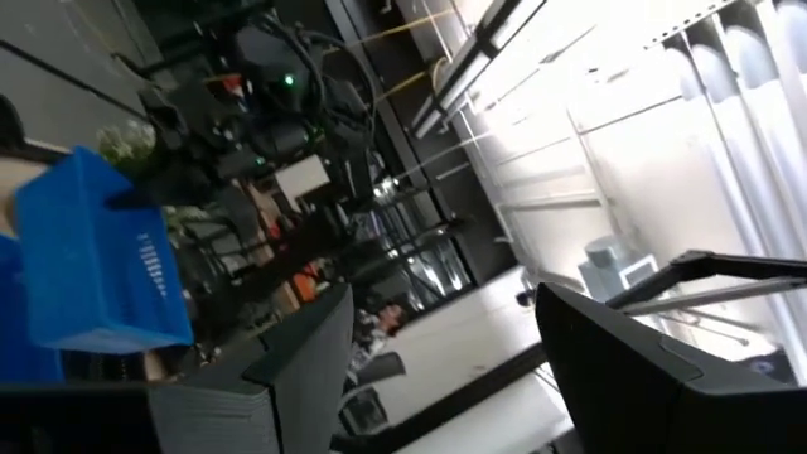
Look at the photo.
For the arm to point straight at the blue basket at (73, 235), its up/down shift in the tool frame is 0.06 meters down.
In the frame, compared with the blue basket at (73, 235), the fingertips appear lower.
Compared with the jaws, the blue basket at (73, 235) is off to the left.
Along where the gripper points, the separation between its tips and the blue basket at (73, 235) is 0.21 meters.
